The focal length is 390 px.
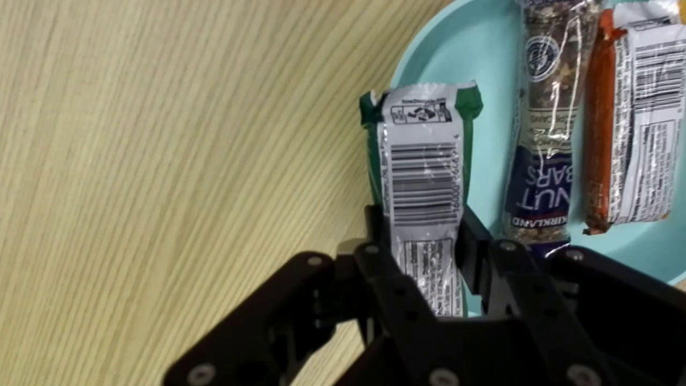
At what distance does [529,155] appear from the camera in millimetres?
204

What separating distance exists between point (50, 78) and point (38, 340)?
18.2 centimetres

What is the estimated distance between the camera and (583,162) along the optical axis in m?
0.224

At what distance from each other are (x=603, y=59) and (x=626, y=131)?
1.48 inches

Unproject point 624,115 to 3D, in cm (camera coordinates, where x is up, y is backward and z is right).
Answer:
(3.6, -19.5, 13.8)

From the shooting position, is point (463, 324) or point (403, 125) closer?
point (463, 324)

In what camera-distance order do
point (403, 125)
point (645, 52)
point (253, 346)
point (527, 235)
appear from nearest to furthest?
1. point (253, 346)
2. point (403, 125)
3. point (645, 52)
4. point (527, 235)

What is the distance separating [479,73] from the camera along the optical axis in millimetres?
217

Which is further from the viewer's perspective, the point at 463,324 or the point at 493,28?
the point at 493,28

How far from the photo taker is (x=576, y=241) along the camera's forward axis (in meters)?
0.247

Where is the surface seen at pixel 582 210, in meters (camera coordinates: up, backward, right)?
(-0.013, -0.238, 0.143)

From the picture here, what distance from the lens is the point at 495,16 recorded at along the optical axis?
0.669 feet

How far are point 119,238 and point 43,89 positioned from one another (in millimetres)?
96

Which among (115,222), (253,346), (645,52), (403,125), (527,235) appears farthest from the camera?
(115,222)

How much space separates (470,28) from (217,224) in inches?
7.28

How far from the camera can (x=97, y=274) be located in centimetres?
25.6

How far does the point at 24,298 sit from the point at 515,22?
34.8 cm

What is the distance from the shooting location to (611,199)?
0.209 metres

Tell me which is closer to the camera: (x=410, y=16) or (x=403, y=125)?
(x=403, y=125)

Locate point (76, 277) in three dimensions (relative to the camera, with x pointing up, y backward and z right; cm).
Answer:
(-5.9, -25.7, -17.7)

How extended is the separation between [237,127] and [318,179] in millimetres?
56

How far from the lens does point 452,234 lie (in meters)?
0.152

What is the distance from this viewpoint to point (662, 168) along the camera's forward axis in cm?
20.2
